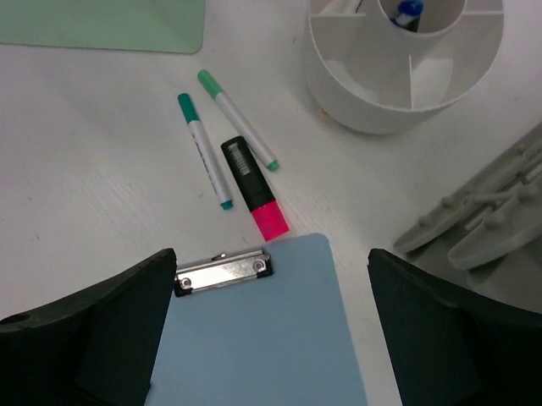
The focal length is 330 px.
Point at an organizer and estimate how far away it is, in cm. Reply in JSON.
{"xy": [381, 76], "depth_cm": 27.9}
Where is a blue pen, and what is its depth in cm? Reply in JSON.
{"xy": [403, 16], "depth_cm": 18.8}
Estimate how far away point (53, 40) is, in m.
0.335
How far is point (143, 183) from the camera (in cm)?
33.0
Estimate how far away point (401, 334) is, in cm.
11.0
